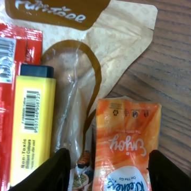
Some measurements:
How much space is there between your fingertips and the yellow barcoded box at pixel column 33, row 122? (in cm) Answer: 6
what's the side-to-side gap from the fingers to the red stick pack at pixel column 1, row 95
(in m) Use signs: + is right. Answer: -0.08
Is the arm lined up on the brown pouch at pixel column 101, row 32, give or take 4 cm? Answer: no
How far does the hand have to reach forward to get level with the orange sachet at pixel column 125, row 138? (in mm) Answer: 19
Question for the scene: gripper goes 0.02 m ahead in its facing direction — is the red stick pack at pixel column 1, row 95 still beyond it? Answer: yes
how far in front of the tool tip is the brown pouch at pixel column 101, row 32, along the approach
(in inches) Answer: 2
